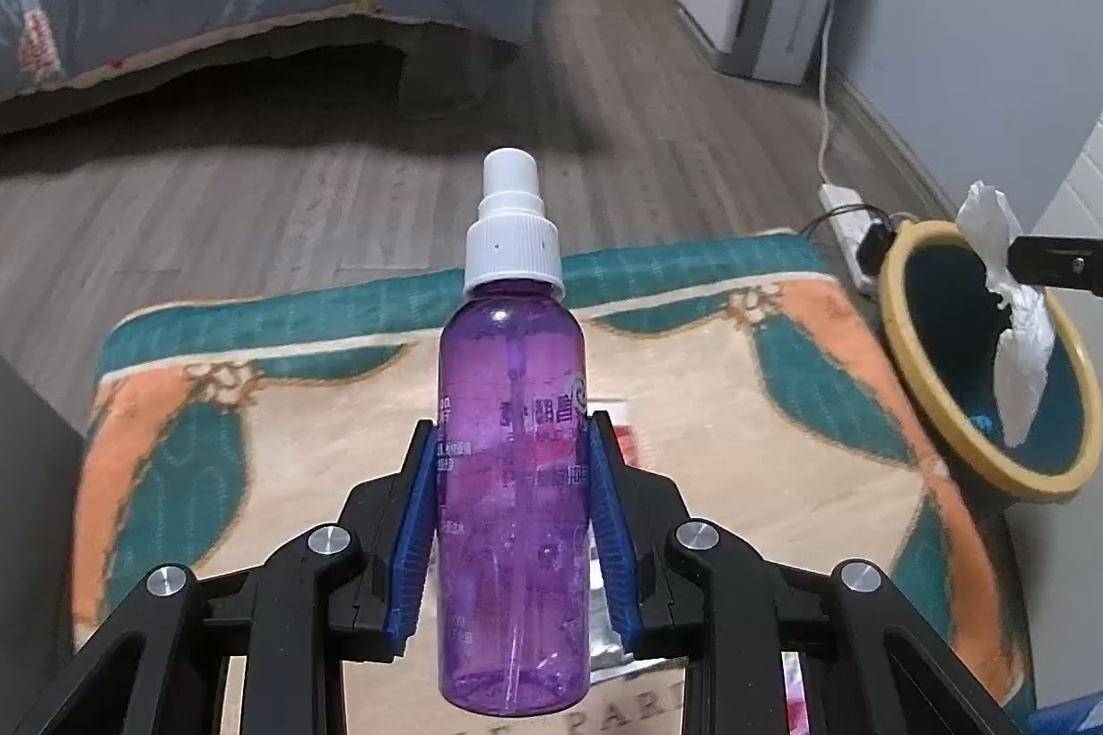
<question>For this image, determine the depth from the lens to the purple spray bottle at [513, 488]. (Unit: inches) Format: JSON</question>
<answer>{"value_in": 3.9}</answer>
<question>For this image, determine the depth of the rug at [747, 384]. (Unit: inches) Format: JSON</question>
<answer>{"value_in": 12.0}</answer>
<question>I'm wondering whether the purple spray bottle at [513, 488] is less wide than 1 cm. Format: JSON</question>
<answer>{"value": false}</answer>
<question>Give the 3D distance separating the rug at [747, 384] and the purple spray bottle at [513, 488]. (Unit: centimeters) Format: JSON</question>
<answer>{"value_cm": 24.7}</answer>
